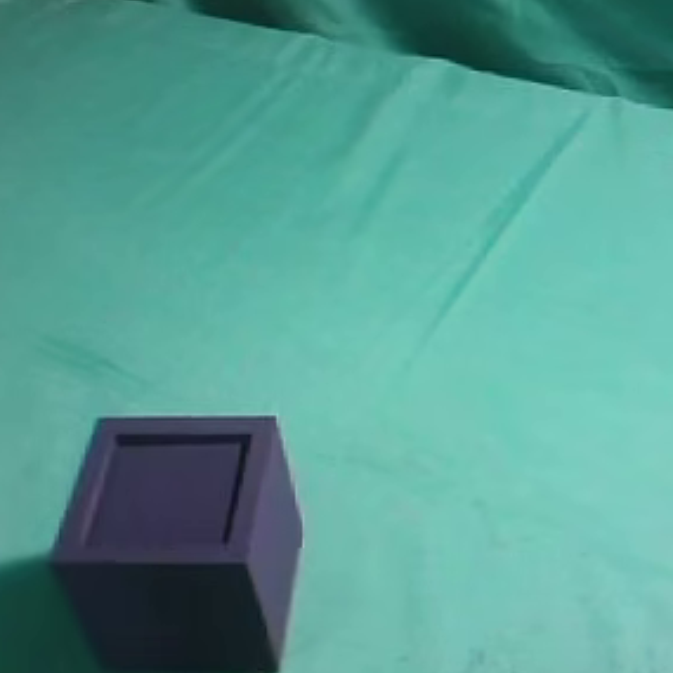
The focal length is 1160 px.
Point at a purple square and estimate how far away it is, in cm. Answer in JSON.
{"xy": [173, 558], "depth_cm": 44.5}
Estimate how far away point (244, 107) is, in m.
0.82
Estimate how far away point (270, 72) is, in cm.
85.4
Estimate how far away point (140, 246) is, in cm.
72.5
